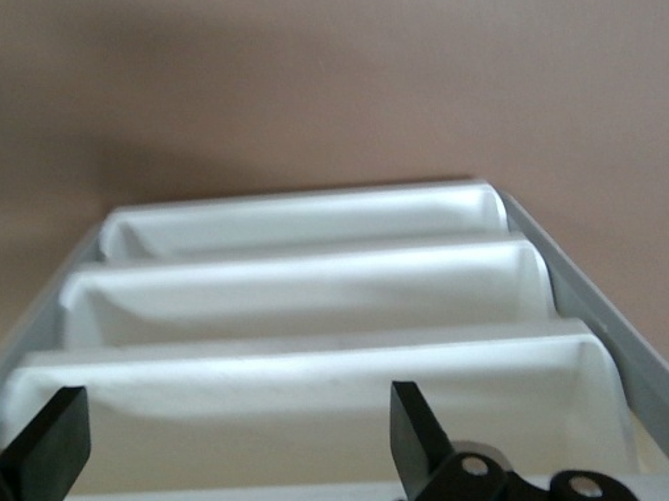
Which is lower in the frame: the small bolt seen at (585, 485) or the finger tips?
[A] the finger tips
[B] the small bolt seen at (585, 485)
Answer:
B
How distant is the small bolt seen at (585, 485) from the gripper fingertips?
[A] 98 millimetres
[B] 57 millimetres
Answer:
A
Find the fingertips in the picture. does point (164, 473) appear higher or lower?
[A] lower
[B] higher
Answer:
A
